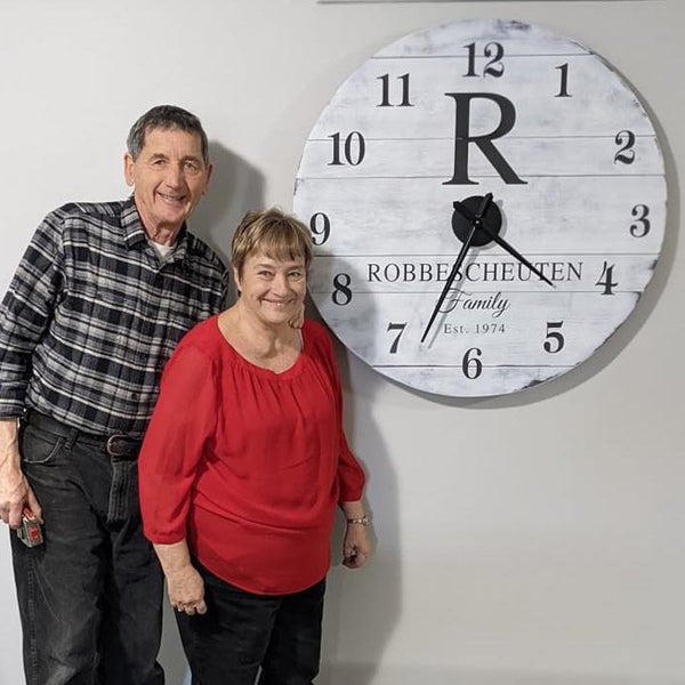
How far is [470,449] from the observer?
142 centimetres

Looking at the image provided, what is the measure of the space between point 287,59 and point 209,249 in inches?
14.5

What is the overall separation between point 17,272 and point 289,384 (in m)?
0.47

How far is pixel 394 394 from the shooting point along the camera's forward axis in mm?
1408

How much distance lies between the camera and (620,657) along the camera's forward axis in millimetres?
1491

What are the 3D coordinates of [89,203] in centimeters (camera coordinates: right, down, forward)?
(-43, -23, 122)

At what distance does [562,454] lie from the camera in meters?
1.42

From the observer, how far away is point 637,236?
4.28ft

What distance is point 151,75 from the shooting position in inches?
51.4

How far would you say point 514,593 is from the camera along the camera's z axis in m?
1.47

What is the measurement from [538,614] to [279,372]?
0.77 metres

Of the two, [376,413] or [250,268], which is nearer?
[250,268]

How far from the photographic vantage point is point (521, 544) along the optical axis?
1.46 metres

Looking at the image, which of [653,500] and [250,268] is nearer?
[250,268]

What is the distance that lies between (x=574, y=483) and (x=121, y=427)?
0.87 metres

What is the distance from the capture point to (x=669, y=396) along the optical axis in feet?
4.59

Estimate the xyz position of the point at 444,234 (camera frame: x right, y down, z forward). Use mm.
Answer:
(186, -196, 1314)

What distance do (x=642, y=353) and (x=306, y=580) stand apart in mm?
761

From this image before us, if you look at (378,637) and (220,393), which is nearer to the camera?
(220,393)

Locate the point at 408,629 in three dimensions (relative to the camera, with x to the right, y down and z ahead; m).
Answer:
(0.14, 0.59, 1.49)

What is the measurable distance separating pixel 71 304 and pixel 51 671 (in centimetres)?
64
